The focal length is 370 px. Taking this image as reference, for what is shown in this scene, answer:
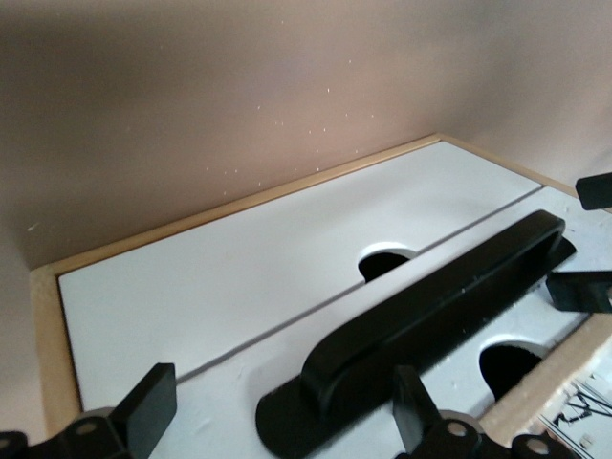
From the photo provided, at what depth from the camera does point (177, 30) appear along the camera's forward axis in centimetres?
19.2

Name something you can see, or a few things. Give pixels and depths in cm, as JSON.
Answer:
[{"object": "black handle", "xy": [430, 326], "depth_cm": 17.3}]

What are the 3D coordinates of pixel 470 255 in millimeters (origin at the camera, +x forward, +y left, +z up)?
(196, -86, -12)

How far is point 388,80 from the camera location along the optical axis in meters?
0.297

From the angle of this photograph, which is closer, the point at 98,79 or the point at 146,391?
the point at 146,391

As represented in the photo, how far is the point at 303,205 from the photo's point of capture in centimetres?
27.7

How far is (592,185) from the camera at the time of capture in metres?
0.243

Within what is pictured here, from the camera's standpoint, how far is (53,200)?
0.652 feet

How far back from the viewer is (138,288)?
0.696ft

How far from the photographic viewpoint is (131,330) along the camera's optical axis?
0.621ft

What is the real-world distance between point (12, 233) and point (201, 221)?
10.3cm

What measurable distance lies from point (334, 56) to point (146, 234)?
17.5 cm

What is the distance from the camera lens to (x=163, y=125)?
0.213 m

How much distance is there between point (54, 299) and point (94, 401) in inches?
2.92

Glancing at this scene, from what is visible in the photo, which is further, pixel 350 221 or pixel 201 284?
pixel 350 221

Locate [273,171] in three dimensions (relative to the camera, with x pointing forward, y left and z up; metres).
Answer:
(0.277, 0.027, 0.046)

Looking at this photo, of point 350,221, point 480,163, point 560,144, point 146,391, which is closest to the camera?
point 146,391

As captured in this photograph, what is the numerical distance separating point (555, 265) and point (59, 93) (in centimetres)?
28.4
